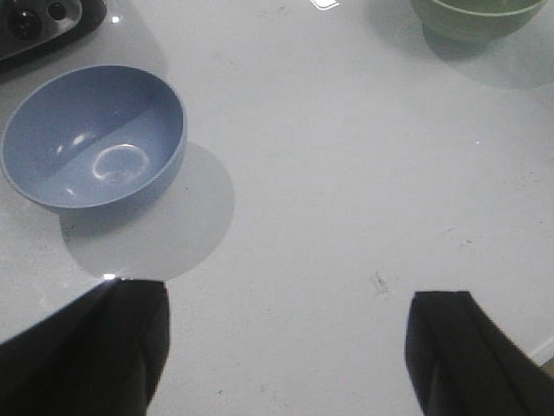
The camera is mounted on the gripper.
Question: Give a pixel on a blue bowl, and its distance along the optical axis in meters.
Answer: (96,137), 0.437 meters

Question: What's the distance from my viewpoint to the green bowl?
Answer: 0.509 meters.

Question: Tell me how far into the scene the spot at (507,138) sits, measured from the camera.
Answer: 0.426 meters.

Question: For this image, determine the depth of the spot at (497,337).
Answer: 0.091 meters.

